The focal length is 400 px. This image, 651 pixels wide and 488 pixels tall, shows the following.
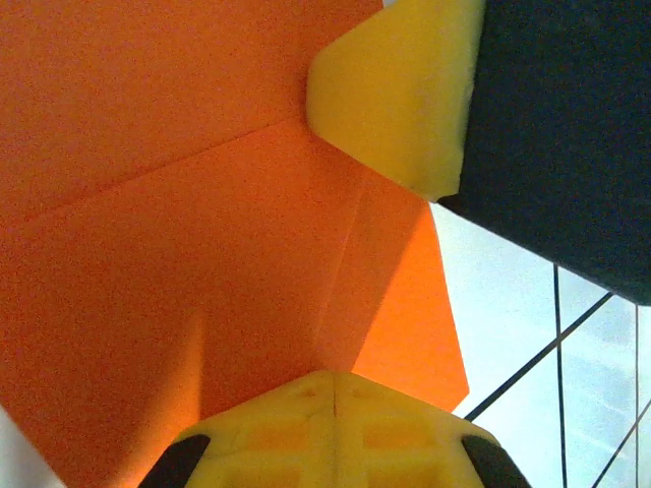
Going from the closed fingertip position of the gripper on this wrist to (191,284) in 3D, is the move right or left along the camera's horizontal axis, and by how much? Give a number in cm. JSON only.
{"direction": "left", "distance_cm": 2.6}

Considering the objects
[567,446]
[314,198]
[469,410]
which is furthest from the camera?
[567,446]

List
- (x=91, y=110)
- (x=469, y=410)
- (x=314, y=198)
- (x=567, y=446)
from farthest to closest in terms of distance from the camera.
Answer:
(x=567, y=446) > (x=469, y=410) > (x=314, y=198) > (x=91, y=110)

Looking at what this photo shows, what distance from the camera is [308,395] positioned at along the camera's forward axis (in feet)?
0.256

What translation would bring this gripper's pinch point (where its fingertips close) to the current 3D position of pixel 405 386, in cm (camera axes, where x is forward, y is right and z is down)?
(2.0, 2.2, 0.6)

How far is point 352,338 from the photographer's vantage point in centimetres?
10.0

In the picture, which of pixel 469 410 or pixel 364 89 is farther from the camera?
pixel 469 410

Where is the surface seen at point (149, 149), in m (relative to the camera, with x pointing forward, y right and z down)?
(0.068, -0.030, -0.016)

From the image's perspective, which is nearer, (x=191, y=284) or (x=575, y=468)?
(x=191, y=284)

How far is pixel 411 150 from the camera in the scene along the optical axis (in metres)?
0.063

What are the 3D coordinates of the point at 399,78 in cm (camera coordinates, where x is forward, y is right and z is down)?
(6.2, 1.2, -2.6)

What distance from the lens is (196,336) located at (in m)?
0.076

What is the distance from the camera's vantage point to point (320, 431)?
0.215ft

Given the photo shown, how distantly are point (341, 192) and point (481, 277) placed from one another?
65 mm

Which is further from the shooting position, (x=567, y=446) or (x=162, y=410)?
(x=567, y=446)

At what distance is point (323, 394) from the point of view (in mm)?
78

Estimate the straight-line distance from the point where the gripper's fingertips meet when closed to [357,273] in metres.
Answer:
0.029

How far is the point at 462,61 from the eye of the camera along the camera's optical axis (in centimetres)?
5.5

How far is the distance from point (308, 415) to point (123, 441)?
33 millimetres

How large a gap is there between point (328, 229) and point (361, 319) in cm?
2.5

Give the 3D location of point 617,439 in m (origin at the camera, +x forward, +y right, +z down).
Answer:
(0.231, 0.171, 0.112)

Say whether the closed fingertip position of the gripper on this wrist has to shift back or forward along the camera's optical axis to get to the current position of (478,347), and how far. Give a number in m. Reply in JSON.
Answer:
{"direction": "forward", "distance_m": 0.040}

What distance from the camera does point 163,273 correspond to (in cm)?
7.1

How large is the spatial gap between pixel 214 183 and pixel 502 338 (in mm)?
117

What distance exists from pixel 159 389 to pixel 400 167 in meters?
0.058

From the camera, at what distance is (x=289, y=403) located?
0.075 m
